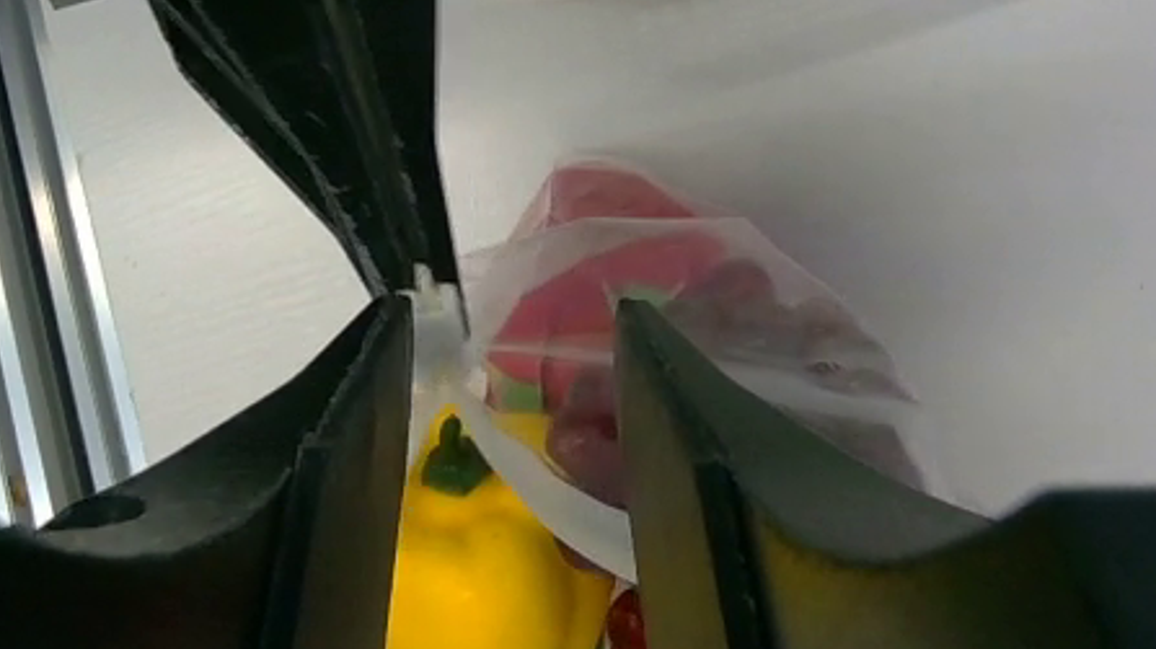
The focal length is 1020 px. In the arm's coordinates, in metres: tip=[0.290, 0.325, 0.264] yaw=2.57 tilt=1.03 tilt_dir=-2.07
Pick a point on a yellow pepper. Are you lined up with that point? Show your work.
Yellow pepper: at (492, 634)
Where the gripper would land, going straight down: (596, 338)
Gap right in the picture ~ -0.021 m
Gap up in the picture ~ -0.078 m
Picture right, in the arm's axes = (cos(yaw), sin(yaw)) = (cos(2.57), sin(2.57)) = (-0.841, 0.541)
Picture up, in the arm's axes = (-sin(yaw), cos(yaw)) = (-0.541, -0.841)
Move = gap right * picture right + gap up * picture up = -0.021 * (-0.841, 0.541) + (-0.078) * (-0.541, -0.841) = (0.060, 0.054) m
Goal = tip + move = (0.290, 0.325) + (0.060, 0.054) = (0.350, 0.379) m
Distance to move = sqrt(0.060**2 + 0.054**2) = 0.081 m
Lined up (within 0.02 m)? 0.081 >= 0.02, so no
